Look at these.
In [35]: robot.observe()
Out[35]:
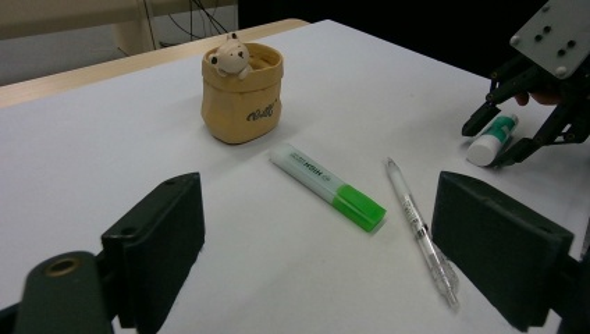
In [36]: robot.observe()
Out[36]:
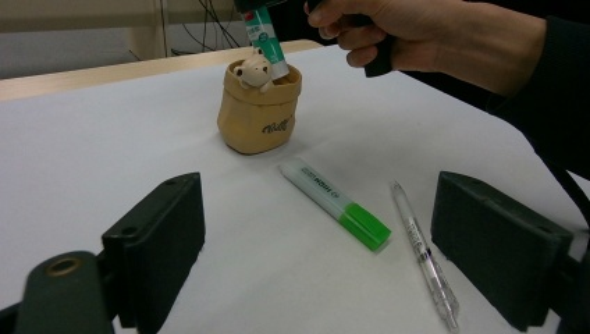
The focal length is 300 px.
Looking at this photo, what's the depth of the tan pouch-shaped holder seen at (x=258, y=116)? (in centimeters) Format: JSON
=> {"value_cm": 29.1}
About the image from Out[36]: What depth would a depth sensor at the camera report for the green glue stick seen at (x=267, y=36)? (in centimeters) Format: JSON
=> {"value_cm": 27.6}
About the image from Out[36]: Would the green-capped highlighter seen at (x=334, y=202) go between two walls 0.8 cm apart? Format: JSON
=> {"value": false}
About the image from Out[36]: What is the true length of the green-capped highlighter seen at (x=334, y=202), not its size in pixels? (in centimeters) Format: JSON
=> {"value_cm": 12.1}
